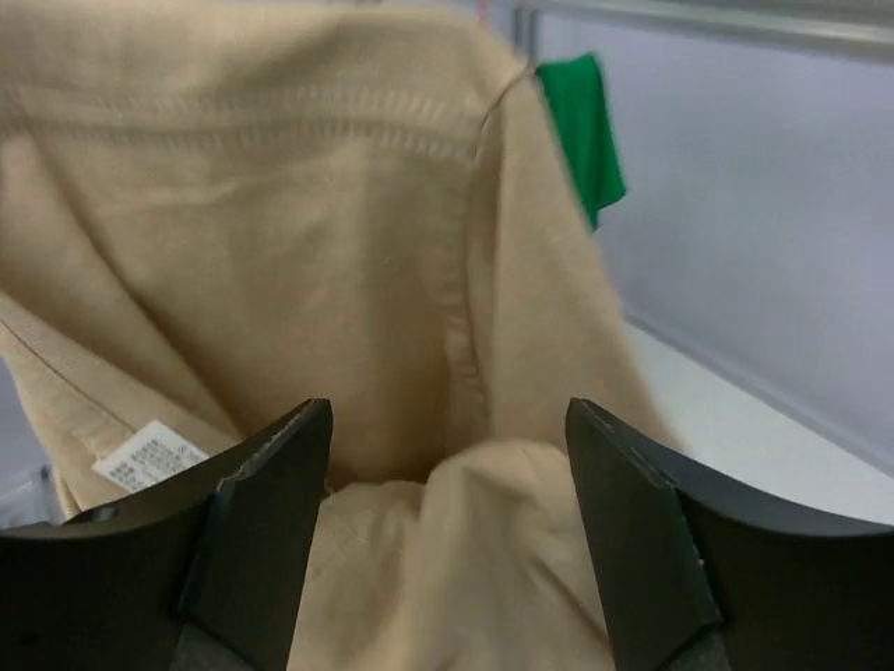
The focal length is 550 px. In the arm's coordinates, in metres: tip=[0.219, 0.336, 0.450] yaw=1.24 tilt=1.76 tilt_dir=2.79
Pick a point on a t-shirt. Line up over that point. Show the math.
T-shirt: pixel (573, 83)
Spot straight below the gripper: below the picture
Offset right in the picture ≈ 0.111 m
Offset up in the picture ≈ 0.419 m
Picture right, in the arm's axes = (cos(yaw), sin(yaw)) = (cos(1.24), sin(1.24)) = (0.325, 0.946)
Picture up, in the arm's axes = (-sin(yaw), cos(yaw)) = (-0.946, 0.325)
Move = offset right × picture right + offset up × picture up = 0.111 × (0.325, 0.946) + 0.419 × (-0.946, 0.325) = (-0.360, 0.241) m
Goal = tip + move = (0.219, 0.336) + (-0.360, 0.241) = (-0.141, 0.577) m
Length of the move = √((-0.360)² + 0.241²) = 0.433 m
Already lined up (within 0.02 m)? 0.433 ≥ 0.02, so no
